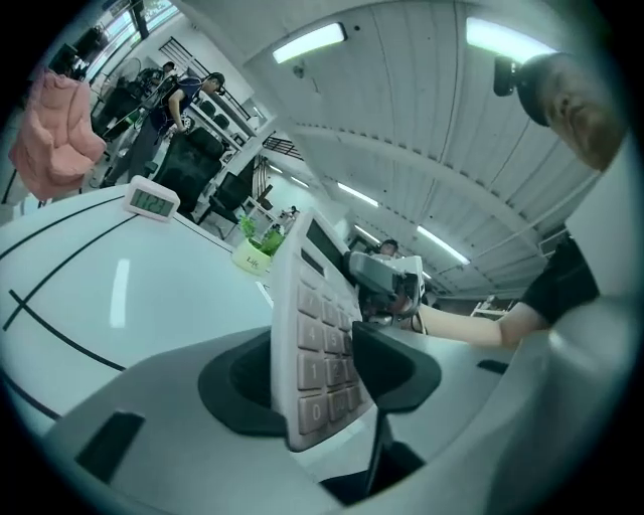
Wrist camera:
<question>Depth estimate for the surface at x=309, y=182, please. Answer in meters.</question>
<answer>4.72</answer>
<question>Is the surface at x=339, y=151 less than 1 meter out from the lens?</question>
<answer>no</answer>
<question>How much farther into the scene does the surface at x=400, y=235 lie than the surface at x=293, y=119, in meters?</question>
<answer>1.69</answer>
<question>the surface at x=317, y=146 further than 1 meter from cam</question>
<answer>yes</answer>
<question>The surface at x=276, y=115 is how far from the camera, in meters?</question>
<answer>2.58</answer>
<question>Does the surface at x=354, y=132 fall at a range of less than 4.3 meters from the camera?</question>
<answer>yes</answer>
